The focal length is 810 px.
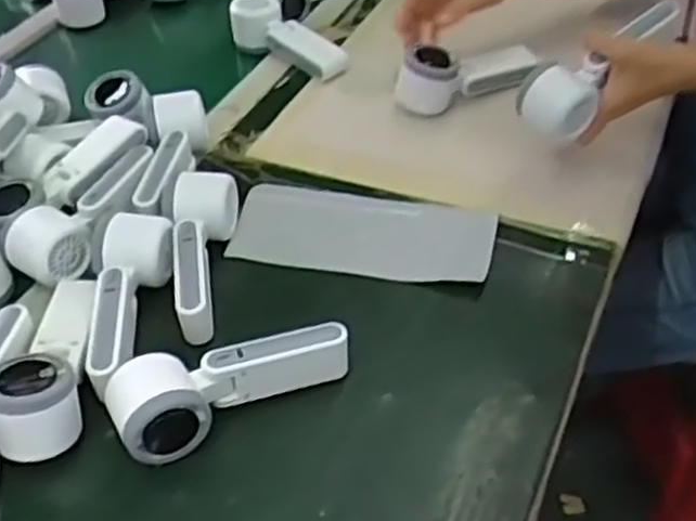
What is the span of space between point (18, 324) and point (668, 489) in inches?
37.93

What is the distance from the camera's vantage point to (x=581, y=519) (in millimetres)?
1262

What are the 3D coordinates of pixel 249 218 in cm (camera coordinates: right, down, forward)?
(-9.0, -3.9, 75.3)

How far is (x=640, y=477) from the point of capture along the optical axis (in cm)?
121.3

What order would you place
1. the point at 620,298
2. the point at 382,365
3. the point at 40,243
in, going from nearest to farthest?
1. the point at 382,365
2. the point at 40,243
3. the point at 620,298

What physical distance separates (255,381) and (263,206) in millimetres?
228

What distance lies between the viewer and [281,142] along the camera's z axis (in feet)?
2.68

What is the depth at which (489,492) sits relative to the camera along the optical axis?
0.52m

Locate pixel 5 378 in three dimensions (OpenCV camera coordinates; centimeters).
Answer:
(-22.7, 7.9, 54.4)

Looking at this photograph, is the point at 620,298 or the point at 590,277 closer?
the point at 590,277

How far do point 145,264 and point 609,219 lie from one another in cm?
39.3

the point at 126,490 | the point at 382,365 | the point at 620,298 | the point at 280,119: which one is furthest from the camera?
the point at 620,298

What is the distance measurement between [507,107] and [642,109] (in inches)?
4.91

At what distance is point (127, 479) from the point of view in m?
0.55

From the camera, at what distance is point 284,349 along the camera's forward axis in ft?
1.87

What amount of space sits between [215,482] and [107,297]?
16.5cm

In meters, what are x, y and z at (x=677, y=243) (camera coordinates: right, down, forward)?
(0.359, -0.019, 0.876)

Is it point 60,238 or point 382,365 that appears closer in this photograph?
point 382,365

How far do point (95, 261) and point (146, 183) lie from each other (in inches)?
3.80

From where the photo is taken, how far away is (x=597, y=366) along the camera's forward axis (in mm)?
1091

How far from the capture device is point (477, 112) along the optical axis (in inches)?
31.63

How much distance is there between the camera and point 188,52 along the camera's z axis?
3.611 ft

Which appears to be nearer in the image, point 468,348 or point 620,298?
point 468,348
